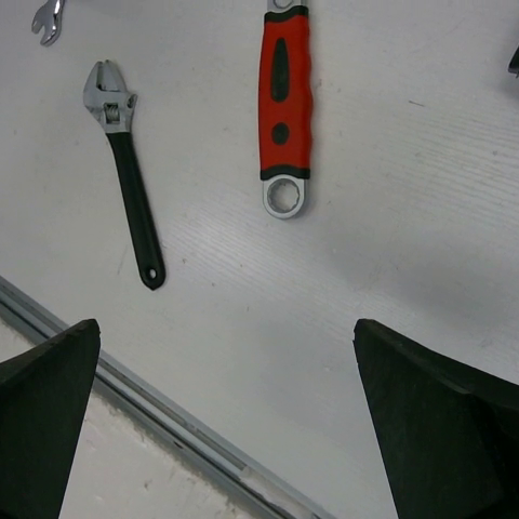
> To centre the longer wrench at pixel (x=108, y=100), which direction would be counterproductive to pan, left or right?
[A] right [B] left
A
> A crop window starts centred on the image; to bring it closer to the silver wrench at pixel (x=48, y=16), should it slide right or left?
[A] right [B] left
B
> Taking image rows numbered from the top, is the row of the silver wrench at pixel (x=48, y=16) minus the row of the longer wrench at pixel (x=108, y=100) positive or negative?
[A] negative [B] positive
A
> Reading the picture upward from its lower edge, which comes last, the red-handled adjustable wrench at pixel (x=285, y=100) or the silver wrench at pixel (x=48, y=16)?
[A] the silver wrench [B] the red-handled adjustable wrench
A
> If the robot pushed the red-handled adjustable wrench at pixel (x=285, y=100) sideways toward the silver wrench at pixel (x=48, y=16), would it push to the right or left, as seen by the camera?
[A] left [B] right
A
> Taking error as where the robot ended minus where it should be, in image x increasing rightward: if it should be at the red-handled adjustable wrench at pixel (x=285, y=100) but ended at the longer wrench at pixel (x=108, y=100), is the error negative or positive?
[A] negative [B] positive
A
